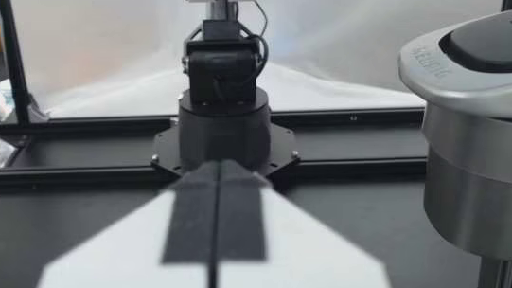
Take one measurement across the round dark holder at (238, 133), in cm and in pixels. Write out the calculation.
Physical size ≈ 18.7 cm
Opposite edges: (163, 132), (292, 132)
Size in the image = 292 − 163 = 129 px
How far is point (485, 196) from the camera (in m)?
0.303
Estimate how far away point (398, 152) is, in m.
0.862
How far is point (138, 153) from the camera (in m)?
0.887
